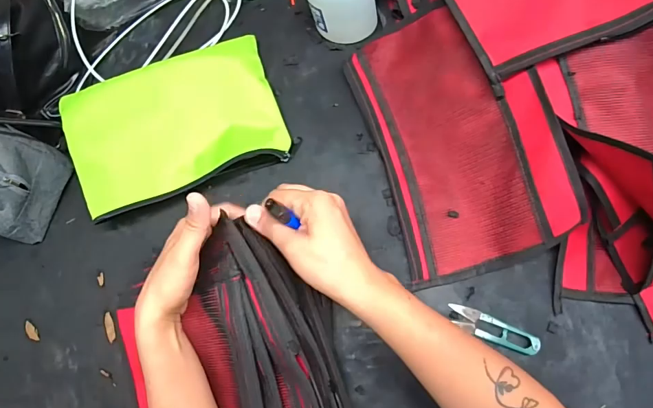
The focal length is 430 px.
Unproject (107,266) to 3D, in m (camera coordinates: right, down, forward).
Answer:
(-0.272, 0.073, 0.475)

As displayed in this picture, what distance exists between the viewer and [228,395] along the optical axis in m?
0.352

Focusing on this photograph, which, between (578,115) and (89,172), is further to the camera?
(89,172)

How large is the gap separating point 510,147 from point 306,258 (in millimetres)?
229

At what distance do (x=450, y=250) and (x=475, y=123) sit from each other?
13.1 cm

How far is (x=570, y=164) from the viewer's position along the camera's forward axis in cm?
33.8

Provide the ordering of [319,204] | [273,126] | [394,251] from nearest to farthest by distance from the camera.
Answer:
[319,204] → [394,251] → [273,126]

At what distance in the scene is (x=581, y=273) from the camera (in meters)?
0.389

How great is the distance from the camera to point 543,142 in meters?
0.354

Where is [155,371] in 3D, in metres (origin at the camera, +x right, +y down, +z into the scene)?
(-0.141, 0.139, 0.313)

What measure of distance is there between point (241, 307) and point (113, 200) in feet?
0.728

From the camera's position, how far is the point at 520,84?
0.363 metres

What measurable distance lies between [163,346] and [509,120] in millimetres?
377

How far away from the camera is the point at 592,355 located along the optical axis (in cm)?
36.4

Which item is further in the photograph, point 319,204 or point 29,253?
point 29,253

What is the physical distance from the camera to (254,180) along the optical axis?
1.570ft

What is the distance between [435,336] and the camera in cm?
29.7

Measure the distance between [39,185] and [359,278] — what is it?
1.423 feet

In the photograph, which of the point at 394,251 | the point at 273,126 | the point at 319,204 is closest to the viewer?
the point at 319,204

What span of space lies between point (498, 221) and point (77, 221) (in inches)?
20.28

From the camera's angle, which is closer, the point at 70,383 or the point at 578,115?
the point at 578,115

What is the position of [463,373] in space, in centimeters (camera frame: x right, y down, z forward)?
(10.7, 12.0, 28.6)

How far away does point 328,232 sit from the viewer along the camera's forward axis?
0.317m
